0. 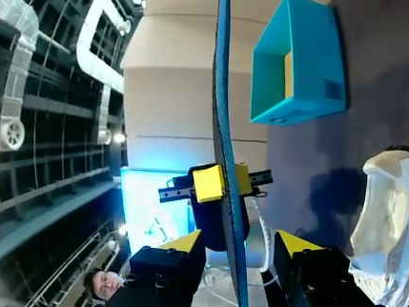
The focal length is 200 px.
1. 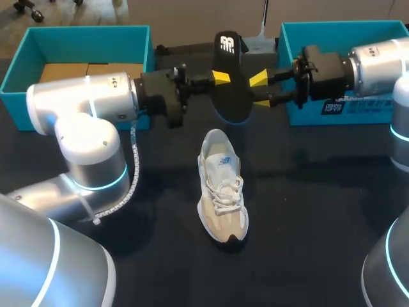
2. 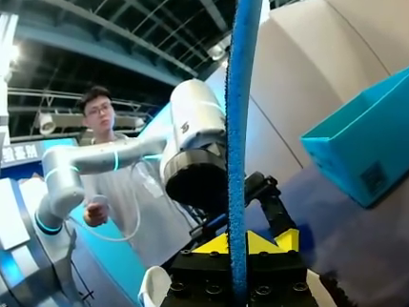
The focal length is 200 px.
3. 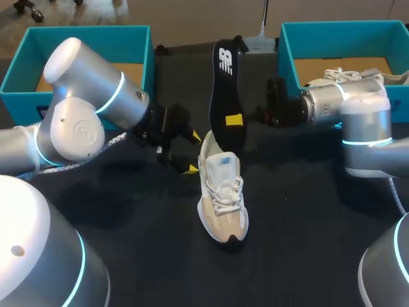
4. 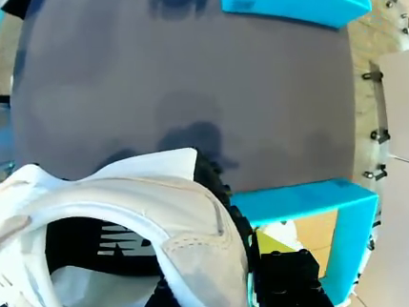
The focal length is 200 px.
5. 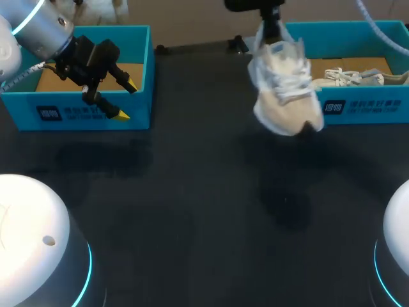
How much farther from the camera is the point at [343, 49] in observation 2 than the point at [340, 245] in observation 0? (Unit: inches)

37.7 in

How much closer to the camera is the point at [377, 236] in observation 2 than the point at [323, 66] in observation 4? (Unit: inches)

8.2 in

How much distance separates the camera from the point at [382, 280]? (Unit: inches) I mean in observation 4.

41.3 in

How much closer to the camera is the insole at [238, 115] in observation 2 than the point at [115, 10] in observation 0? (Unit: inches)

176.0 in

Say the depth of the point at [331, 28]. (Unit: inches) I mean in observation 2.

52.0 in

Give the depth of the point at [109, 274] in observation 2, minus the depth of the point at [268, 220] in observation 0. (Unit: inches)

42.4 in

